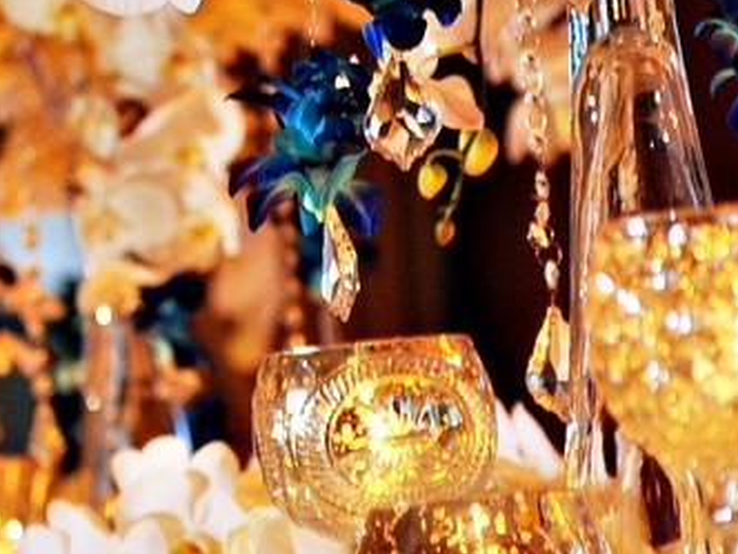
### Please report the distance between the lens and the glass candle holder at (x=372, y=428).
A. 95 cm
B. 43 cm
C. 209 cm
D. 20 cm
C

